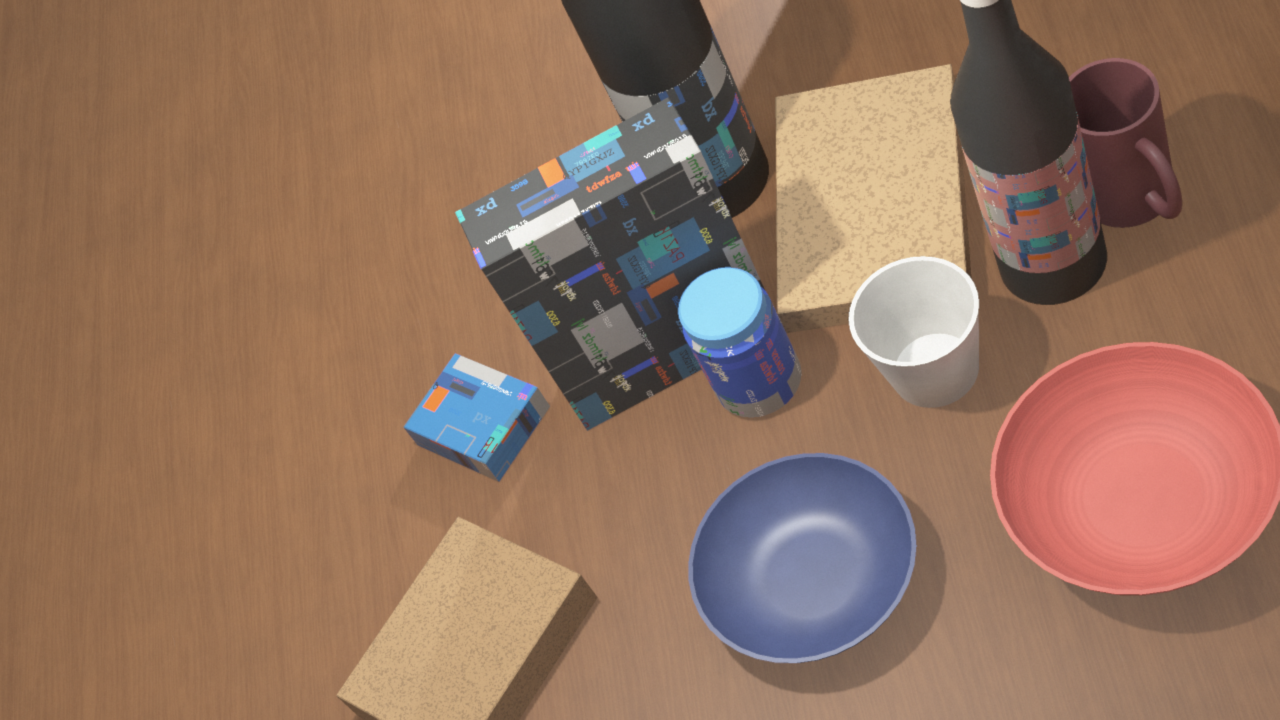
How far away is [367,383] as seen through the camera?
155.7 centimetres

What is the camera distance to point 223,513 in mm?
1532

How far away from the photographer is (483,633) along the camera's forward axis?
4.447 ft

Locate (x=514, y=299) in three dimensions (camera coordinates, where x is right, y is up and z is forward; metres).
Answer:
(-0.084, 0.040, 1.334)

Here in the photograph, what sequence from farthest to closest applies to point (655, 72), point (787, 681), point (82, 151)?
1. point (82, 151)
2. point (655, 72)
3. point (787, 681)

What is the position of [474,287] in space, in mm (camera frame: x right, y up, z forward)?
(-130, 57, 1576)

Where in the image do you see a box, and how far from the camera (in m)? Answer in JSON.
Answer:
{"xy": [477, 417], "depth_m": 1.468}

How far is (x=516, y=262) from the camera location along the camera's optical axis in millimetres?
1309

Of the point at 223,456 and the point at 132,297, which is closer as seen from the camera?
the point at 223,456

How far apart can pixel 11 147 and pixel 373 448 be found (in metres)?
0.564

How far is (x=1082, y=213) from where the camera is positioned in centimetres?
133.3

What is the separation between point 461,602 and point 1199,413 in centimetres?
50.9

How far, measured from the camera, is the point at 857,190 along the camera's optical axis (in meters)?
1.473

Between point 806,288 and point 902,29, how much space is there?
26.7cm

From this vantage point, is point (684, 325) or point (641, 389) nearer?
point (684, 325)

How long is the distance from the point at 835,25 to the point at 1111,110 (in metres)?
0.281

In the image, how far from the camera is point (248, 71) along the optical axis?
5.904 feet

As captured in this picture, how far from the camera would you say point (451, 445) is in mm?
1461
